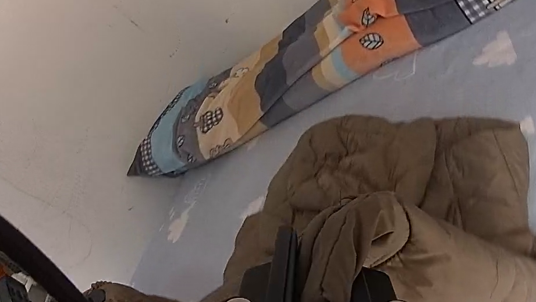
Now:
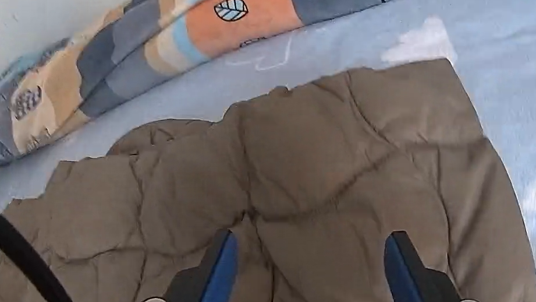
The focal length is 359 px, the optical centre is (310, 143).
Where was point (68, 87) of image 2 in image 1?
[249, 105]
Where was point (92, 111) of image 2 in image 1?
[269, 122]
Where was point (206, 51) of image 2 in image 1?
[358, 71]
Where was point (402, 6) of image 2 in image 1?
[483, 25]
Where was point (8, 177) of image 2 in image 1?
[190, 181]
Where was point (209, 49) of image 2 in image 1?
[360, 70]
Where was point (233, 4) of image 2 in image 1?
[372, 37]
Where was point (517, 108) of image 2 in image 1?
out of view
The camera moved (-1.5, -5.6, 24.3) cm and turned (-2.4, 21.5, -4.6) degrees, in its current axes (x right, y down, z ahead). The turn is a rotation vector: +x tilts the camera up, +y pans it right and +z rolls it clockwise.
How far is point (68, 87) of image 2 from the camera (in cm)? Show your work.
Same point in image 1: (249, 105)
Lens distortion: too large to triangulate
Depth ≈ 58.8 cm
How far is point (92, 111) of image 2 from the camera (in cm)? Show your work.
Same point in image 1: (269, 122)
Lens distortion: too large to triangulate
Depth ≈ 61.1 cm
